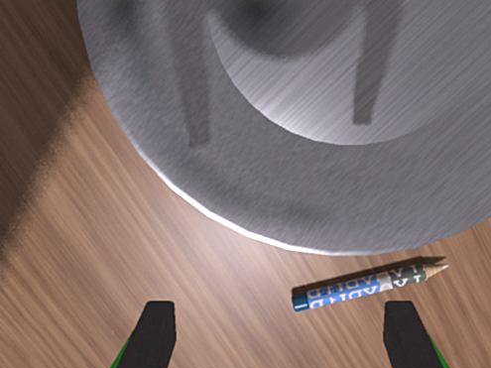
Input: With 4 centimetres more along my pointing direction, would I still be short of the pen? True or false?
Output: True
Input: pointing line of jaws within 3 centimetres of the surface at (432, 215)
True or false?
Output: False
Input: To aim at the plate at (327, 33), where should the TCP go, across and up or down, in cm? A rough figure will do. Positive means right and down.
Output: (2, -9)
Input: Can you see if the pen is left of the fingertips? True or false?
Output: False
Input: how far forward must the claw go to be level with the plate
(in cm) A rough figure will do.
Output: 9
